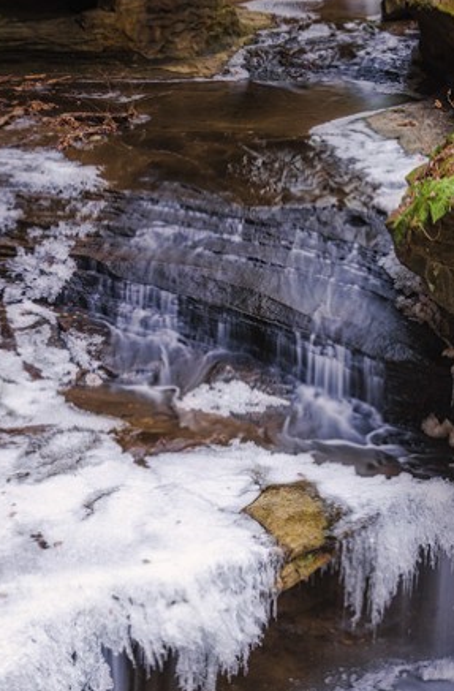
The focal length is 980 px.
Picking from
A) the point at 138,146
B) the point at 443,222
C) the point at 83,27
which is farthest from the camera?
the point at 83,27

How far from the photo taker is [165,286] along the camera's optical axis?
8.13 m

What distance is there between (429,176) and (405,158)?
2.57 m

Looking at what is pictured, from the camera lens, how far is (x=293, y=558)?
5.68 meters

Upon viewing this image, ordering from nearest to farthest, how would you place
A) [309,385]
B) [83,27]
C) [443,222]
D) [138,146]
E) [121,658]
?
[121,658] < [443,222] < [309,385] < [138,146] < [83,27]

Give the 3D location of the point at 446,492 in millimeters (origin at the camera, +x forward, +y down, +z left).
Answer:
(6416, 976, -1462)

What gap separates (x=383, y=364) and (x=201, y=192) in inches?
107

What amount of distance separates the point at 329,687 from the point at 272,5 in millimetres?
12190

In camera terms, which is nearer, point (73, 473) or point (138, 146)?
point (73, 473)

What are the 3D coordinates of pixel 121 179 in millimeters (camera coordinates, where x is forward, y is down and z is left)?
(9501, -1501, 976)

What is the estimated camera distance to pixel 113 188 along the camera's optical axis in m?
9.31

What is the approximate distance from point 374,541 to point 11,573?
2222mm

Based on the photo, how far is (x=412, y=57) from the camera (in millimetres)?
12770

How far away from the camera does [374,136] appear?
10.0 metres

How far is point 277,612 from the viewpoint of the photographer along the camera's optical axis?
19.0 feet

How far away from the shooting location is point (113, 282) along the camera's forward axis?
8279 millimetres

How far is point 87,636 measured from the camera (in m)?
5.06

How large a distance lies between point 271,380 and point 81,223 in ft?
8.01

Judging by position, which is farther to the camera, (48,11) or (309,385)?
(48,11)

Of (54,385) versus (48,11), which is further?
(48,11)

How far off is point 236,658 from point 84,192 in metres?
5.10

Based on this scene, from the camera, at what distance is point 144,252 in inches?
331

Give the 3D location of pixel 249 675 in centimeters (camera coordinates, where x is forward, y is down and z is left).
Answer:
(570, 199, -13)
